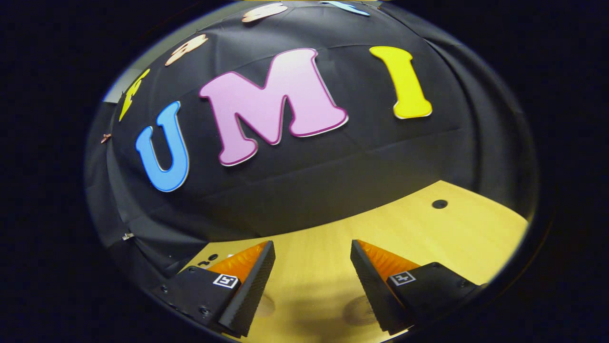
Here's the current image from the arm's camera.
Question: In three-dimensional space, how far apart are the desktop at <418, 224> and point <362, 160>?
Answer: 25.9 cm

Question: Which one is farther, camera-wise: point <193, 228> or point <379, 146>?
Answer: point <193, 228>

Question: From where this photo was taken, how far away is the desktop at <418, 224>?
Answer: 30.4 cm

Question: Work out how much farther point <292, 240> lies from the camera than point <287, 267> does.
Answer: 12.6 cm

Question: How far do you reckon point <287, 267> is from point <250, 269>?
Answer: 30.3 cm

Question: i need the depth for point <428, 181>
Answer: 43.8 cm

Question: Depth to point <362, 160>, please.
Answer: 40.1 cm

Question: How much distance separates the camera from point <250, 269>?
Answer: 8.9 cm

